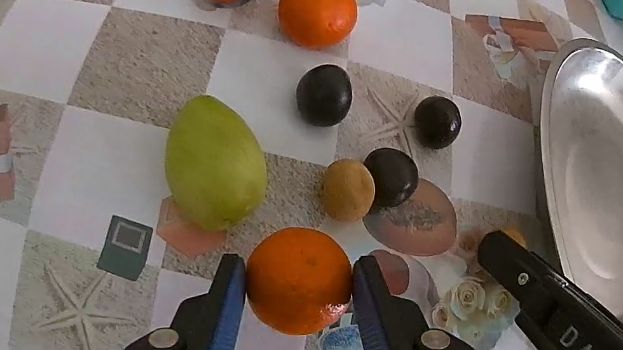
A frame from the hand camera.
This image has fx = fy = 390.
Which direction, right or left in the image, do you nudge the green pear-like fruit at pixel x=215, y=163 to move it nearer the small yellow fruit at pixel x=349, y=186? right
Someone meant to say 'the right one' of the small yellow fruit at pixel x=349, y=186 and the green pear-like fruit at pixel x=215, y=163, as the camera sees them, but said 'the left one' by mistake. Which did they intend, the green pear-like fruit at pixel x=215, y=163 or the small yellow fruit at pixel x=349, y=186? the small yellow fruit
